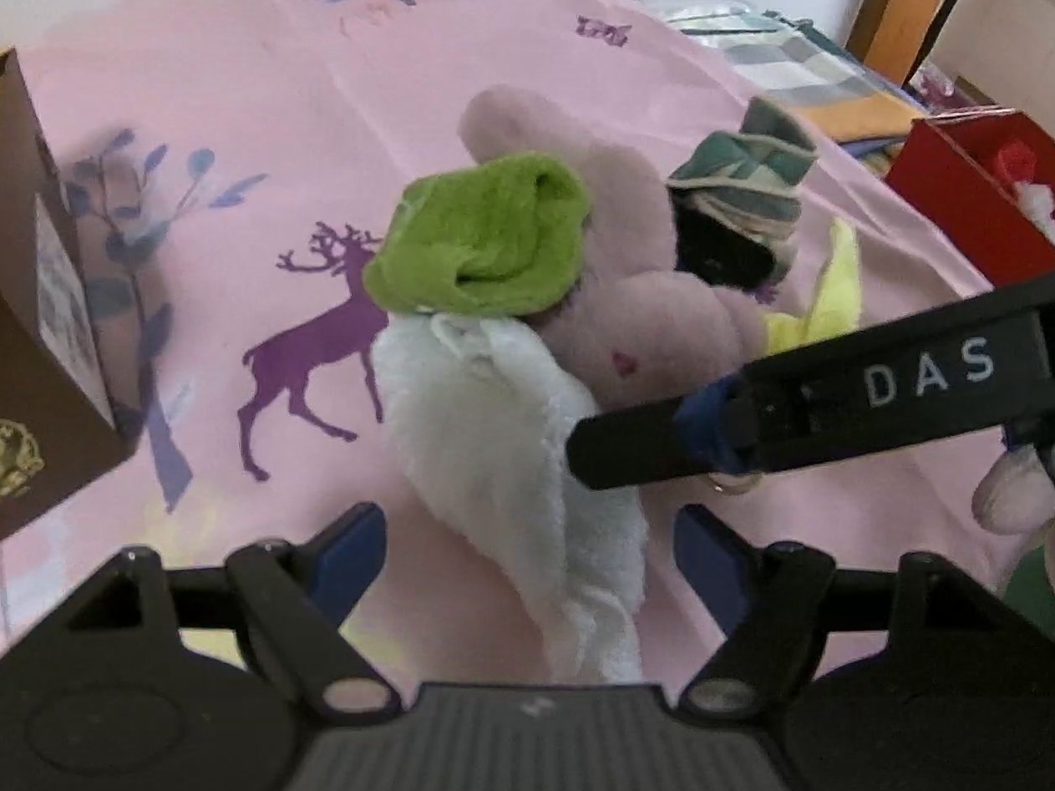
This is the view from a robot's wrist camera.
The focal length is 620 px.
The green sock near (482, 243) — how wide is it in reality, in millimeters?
61

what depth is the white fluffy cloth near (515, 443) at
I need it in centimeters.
15.9

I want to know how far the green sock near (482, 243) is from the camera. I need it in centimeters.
17.6

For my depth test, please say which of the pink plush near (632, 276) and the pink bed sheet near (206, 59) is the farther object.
pink bed sheet

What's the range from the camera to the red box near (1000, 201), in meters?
0.384

